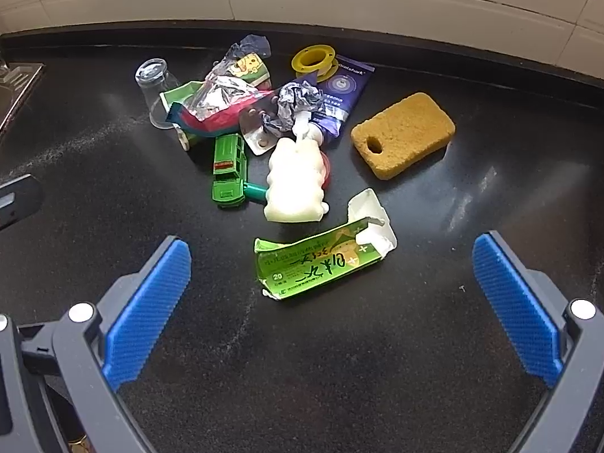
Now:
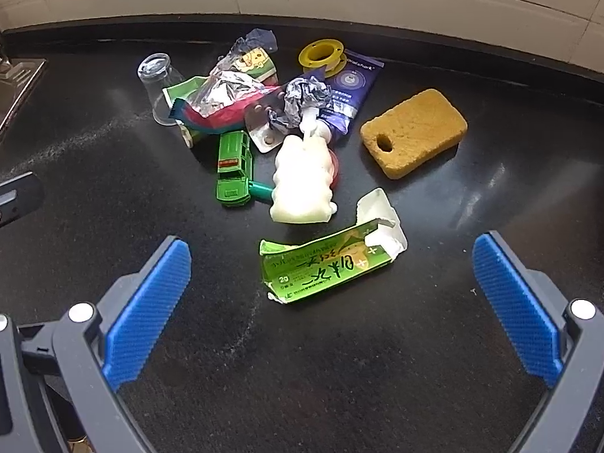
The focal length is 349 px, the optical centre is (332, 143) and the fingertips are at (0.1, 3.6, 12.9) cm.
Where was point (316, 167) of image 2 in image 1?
[309, 168]
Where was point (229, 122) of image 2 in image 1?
[224, 126]
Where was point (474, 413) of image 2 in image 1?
[465, 408]
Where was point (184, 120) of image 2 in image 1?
[181, 123]
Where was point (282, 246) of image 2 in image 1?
[276, 244]
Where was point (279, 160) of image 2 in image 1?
[272, 162]
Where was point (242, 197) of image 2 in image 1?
[236, 198]
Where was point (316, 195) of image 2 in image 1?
[308, 196]
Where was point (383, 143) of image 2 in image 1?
[373, 145]
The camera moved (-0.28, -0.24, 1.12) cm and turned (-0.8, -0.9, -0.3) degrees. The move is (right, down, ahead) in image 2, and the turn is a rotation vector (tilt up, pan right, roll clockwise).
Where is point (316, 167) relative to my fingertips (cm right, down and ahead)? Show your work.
In image 1: (309, 168)
Lens distortion: small
With the camera's turn undone = (309, 168) rotated by (0.8, 0.9, 0.3) degrees = (314, 163)
Disparity in y = 163 - 167 = -4 px, too small to triangulate
Depth by eye ~ 30.2 cm
Right of the camera = (x - centre x) * depth / focal length = (316 - 332) * 30.2 / 349 = -1.4 cm
Down from the camera = (y - centre y) * depth / focal length = (167 - 143) * 30.2 / 349 = 2.1 cm
From the fingertips = (right, down, depth) - fingertips = (-1.4, 2.1, 30.2) - (0.1, 3.6, 12.9) = (-1.5, -1.5, 17.3) cm
If I closed now, would that point be between the fingertips? no
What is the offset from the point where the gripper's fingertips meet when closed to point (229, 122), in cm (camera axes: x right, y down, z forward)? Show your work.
In image 1: (224, 126)
Lens distortion: small
With the camera's turn undone = (224, 126) rotated by (0.8, 0.9, 0.3) degrees = (230, 121)
Disparity in x = 230 - 229 = 1 px, too small to triangulate
Depth by eye ~ 34.5 cm
Right of the camera ~ -10.6 cm
Down from the camera ~ -2.1 cm
From the fingertips = (right, down, depth) - fingertips = (-10.6, -2.1, 34.5) - (0.1, 3.6, 12.9) = (-10.7, -5.7, 21.6) cm
If I closed now, would that point be between the fingertips? no
